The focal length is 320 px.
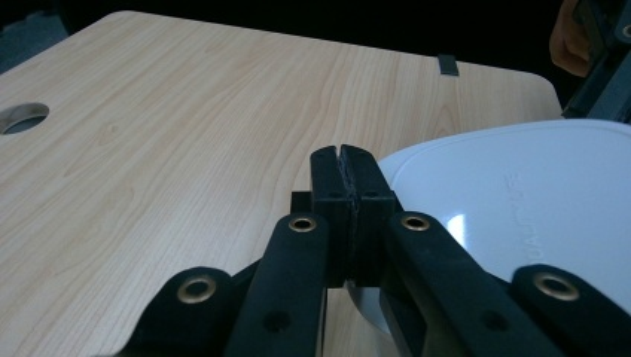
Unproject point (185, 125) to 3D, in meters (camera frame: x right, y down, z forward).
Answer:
(-0.125, -0.051, 0.308)

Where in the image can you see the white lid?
(523,185)

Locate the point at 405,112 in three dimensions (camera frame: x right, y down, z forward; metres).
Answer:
(0.091, -0.068, 0.329)

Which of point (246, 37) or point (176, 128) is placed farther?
point (246, 37)

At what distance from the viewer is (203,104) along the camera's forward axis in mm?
330

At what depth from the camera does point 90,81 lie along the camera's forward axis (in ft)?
1.163

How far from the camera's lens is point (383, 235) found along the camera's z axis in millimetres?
80

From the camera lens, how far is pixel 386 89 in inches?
13.94

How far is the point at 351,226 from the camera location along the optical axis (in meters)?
0.088

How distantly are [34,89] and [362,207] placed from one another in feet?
1.367

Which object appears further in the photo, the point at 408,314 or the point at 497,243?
the point at 497,243

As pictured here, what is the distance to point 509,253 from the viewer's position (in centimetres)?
9.3

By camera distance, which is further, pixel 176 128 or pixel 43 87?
pixel 43 87

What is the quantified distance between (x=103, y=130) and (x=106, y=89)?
0.230ft

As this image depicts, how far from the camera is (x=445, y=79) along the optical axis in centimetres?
37.2

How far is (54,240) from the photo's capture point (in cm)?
22.5

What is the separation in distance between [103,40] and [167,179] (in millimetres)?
281

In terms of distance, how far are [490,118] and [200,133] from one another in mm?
287
